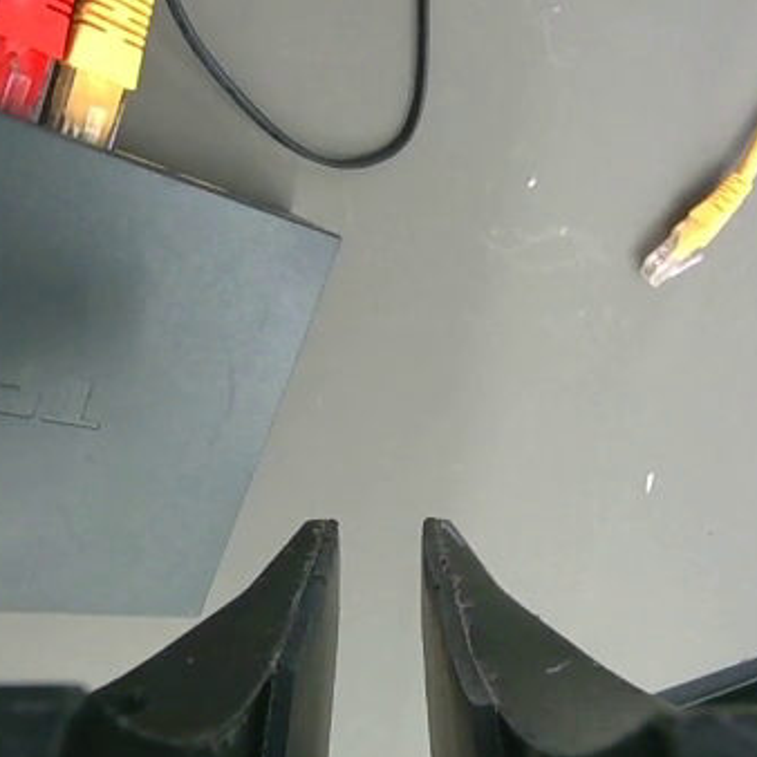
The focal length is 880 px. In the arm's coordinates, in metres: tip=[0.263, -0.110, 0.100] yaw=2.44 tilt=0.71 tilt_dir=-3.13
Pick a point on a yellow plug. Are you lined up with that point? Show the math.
Yellow plug: at (99, 75)
Where the gripper would land if lowered vertically: (227, 417)
Gap right in the image ≈ -0.017 m
Gap up in the image ≈ 0.073 m
Image right, in the arm's axes = (cos(yaw), sin(yaw)) = (cos(2.44), sin(2.44)) = (-0.764, 0.645)
Image up, in the arm's axes = (-sin(yaw), cos(yaw)) = (-0.645, -0.764)
Move = gap right × image right + gap up × image up = -0.017 × (-0.764, 0.645) + 0.073 × (-0.645, -0.764) = (-0.034, -0.067) m
Target = tip + move = (0.263, -0.110) + (-0.034, -0.067) = (0.229, -0.177) m
Distance to move = √((-0.034)² + (-0.067)²) = 0.075 m
Lined up (within 0.02 m)? 0.075 ≥ 0.02, so no
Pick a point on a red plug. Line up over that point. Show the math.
Red plug: at (30, 12)
Where the gripper would land if lowered vertically: (227, 417)
Gap right in the image ≈ -0.028 m
Gap up in the image ≈ 0.083 m
Image right, in the arm's axes = (cos(yaw), sin(yaw)) = (cos(2.44), sin(2.44)) = (-0.764, 0.645)
Image up, in the arm's axes = (-sin(yaw), cos(yaw)) = (-0.645, -0.764)
Move = gap right × image right + gap up × image up = -0.028 × (-0.764, 0.645) + 0.083 × (-0.645, -0.764) = (-0.032, -0.081) m
Target = tip + move = (0.263, -0.110) + (-0.032, -0.081) = (0.231, -0.191) m
Distance to move = √((-0.032)² + (-0.081)²) = 0.087 m
Lined up before moving (within 0.02 m)? 0.087 ≥ 0.02, so no
